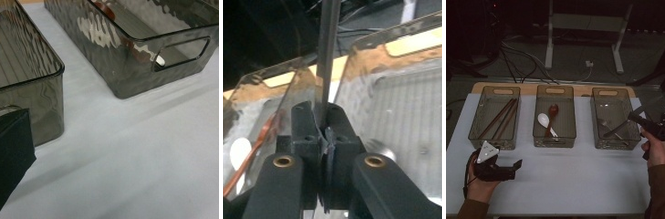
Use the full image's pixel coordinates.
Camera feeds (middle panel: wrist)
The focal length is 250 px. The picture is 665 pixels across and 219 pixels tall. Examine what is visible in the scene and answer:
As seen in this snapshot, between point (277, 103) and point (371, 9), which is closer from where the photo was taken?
point (277, 103)

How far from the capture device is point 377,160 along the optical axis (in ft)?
0.252

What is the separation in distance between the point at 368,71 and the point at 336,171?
0.300m

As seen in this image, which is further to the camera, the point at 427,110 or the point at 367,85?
the point at 367,85

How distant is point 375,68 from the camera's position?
374mm

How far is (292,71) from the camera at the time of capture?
1.373 ft

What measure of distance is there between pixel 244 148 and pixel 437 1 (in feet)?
5.065

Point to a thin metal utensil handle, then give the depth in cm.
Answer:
(331, 42), 8.1 cm

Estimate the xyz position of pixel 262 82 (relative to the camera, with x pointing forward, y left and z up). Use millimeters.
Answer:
(462, 136, 53)

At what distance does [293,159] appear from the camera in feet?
0.235

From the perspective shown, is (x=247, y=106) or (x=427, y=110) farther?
(x=247, y=106)

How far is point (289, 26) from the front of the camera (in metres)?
1.554

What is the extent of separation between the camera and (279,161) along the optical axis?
0.071 m

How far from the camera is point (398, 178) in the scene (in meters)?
0.068

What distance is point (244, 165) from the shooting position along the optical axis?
369mm

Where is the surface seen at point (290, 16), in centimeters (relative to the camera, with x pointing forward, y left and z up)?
(151.0, 26.2, 57.9)

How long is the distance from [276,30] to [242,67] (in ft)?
1.125
